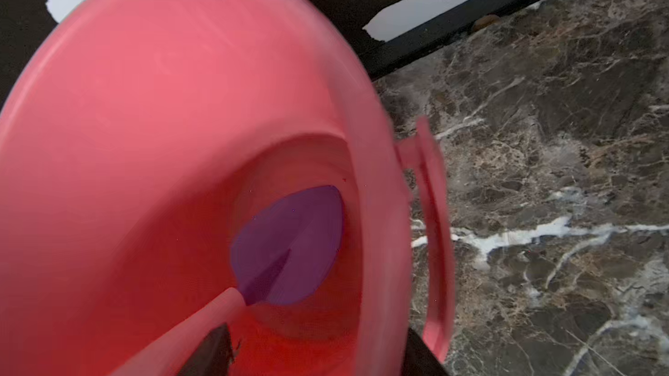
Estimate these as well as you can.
### Hand frame: the bucket @ x=193, y=102's up/down offset from the tool axis?
(a) up by 4 cm
(b) down by 4 cm
a

### Based on this wrist cam shot, is the bucket @ x=193, y=102 left of where the TCP is now?
(a) Yes
(b) No
a

### What is the forward (approach-axis) distance from the jaw tips to the bucket @ x=193, y=102?
(a) 11 cm
(b) 19 cm
a

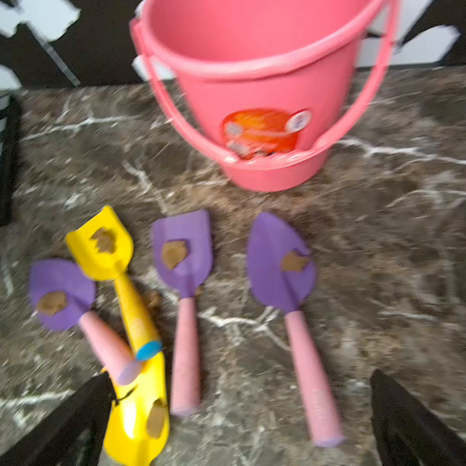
### Hand frame: the bucket @ x=253, y=111's up/down offset from the tool axis?
(a) up by 7 cm
(b) down by 7 cm
a

### Based on this wrist cam shot, is the bucket @ x=253, y=111 left of where the TCP is now?
(a) Yes
(b) No
b

### What is the forward (approach-axis) distance from the jaw tips to the yellow scoop @ x=99, y=244?
(a) 24 cm
(b) 47 cm
(c) 92 cm
a

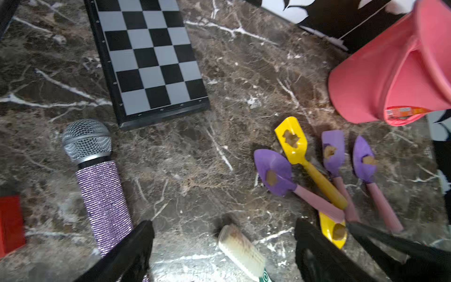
### Hand frame: the pink bucket @ x=397, y=73's up/down offset from the tool axis?
(a) up by 6 cm
(b) down by 6 cm
a

### Based on this wrist cam shot, is the pink bucket @ x=397, y=73 left of where the TCP is now?
(a) Yes
(b) No
b

### What is the forward (approach-axis) distance from the jaw tips to the white-bristled brush @ x=235, y=245?
(a) 3 cm
(b) 9 cm
(c) 5 cm
b

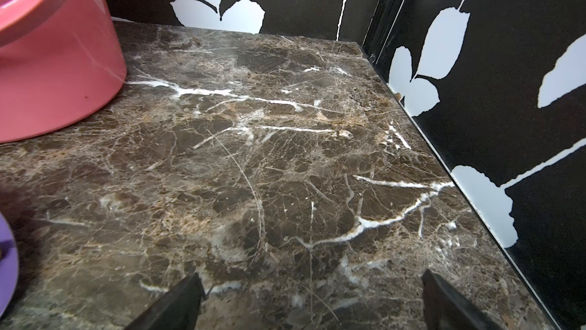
### Hand frame: the bucket @ x=62, y=67's up/down offset from the tool axis?
(a) down by 7 cm
(b) up by 7 cm
b

### Based on this wrist cam shot, is the bucket @ x=62, y=67 left of where the TCP is now?
(a) No
(b) Yes
b

### What is the forward (approach-axis) distance from the jaw tips to the bucket @ x=62, y=67?
(a) 11 cm
(b) 38 cm
(c) 20 cm
(d) 6 cm
a

